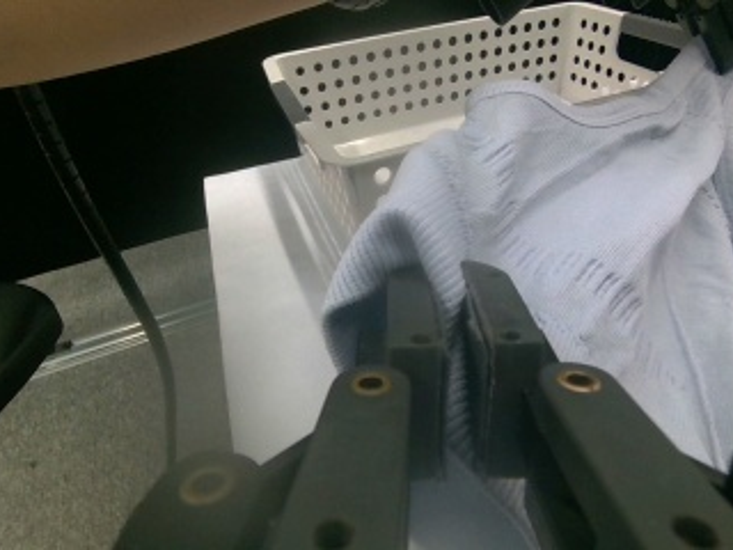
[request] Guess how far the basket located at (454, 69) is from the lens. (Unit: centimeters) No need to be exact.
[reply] Estimated at 44 centimeters.
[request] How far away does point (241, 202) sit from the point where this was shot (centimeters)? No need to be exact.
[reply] It's roughly 39 centimeters from the lens.
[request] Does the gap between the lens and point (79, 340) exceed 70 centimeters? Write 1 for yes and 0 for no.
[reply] 1
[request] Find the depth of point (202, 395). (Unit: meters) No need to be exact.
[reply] 1.16 meters.
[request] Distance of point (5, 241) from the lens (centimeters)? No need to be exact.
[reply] It's 136 centimeters away.
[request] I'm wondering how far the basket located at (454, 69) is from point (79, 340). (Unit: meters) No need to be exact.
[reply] That's roughly 1.30 meters.
